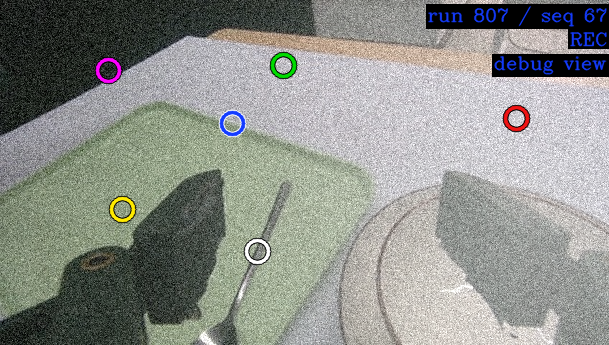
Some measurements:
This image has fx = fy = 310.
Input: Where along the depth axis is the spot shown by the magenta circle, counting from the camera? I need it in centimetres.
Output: 91.9 centimetres
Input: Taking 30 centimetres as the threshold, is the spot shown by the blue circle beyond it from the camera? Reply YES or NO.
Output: YES
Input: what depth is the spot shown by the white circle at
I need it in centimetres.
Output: 26.2 centimetres
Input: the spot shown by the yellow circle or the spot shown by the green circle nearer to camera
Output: the spot shown by the yellow circle
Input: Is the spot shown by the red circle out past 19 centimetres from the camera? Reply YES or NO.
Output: YES
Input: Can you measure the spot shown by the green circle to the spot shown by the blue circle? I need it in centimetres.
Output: 17.5 centimetres
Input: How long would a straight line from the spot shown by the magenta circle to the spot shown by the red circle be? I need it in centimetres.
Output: 102.9 centimetres
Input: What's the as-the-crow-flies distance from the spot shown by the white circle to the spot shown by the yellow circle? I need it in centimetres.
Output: 16.8 centimetres
